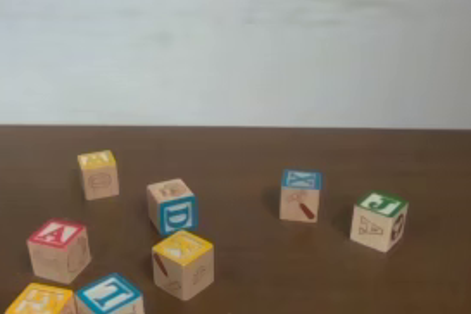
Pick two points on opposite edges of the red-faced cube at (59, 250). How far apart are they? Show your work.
Real size: about 3.9 cm
Endpoints: (31, 255), (87, 246)
Size in the image = sqrt((87 - 31)^2 + (255 - 246)^2) = 57 px
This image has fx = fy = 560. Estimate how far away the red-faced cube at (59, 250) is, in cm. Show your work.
Distance from the camera = focal length * real size / size in the image = 560 * 3.9 / 57 = 38.3 cm
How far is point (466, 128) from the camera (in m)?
0.609
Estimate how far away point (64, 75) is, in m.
0.620
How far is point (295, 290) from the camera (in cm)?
38.2
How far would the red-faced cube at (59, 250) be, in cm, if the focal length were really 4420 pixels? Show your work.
Distance from the camera = focal length * real size / size in the image = 4420 * 3.9 / 57 = 302.4 cm
